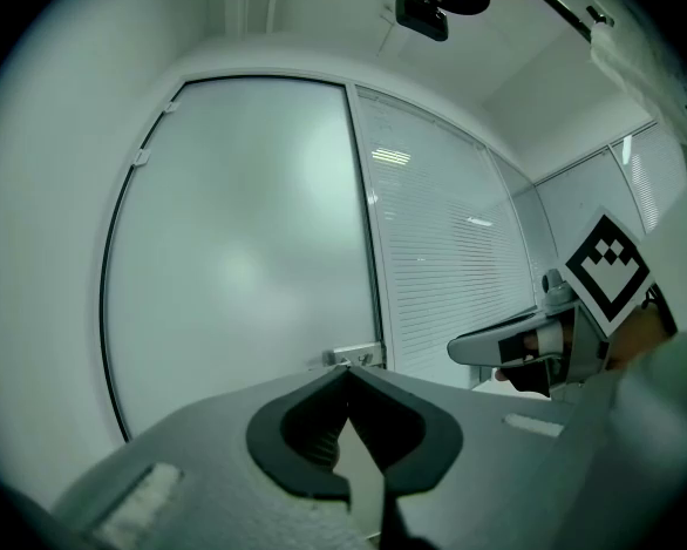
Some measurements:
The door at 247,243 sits 45.5 centimetres from the camera.
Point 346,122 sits 65.6 centimetres from the camera.
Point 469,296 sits 65.3 centimetres from the camera.
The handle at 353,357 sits 47.1 centimetres from the camera.
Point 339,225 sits 54.5 centimetres from the camera.
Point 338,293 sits 50.3 centimetres from the camera.
